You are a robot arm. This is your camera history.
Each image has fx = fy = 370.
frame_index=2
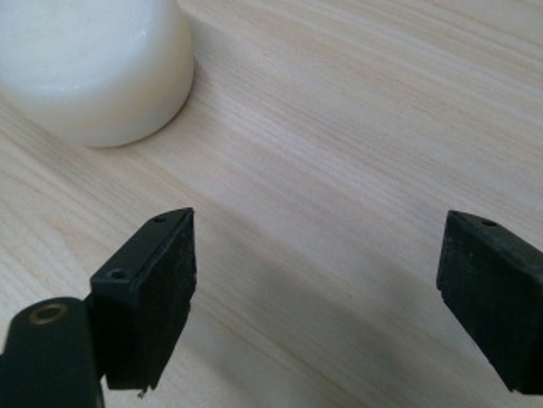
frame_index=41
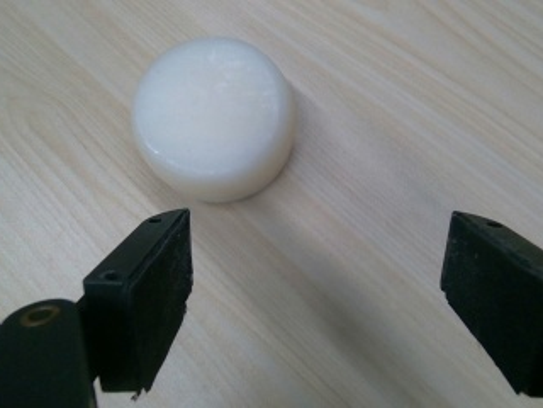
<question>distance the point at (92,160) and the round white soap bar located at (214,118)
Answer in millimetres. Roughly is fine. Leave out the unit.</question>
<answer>75</answer>
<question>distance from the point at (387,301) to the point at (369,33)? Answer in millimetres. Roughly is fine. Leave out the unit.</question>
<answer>132</answer>
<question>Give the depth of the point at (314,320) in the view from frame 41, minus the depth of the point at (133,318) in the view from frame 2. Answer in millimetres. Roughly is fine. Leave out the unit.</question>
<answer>91</answer>
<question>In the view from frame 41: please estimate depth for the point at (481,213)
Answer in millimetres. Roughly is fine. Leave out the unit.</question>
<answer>163</answer>
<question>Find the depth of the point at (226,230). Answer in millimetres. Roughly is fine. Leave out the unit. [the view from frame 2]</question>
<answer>129</answer>
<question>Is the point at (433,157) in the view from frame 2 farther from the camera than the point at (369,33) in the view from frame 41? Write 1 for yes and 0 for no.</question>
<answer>0</answer>
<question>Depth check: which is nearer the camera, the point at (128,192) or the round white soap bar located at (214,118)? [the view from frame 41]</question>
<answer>round white soap bar located at (214,118)</answer>
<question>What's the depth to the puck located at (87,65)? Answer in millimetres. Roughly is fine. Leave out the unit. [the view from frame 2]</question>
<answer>111</answer>
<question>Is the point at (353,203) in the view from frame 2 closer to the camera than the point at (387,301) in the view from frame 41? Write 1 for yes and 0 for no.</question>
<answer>1</answer>
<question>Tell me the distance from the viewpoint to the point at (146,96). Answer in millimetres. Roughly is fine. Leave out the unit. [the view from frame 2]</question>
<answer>117</answer>
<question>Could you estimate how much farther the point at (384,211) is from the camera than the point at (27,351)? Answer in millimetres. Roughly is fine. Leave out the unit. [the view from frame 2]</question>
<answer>71</answer>
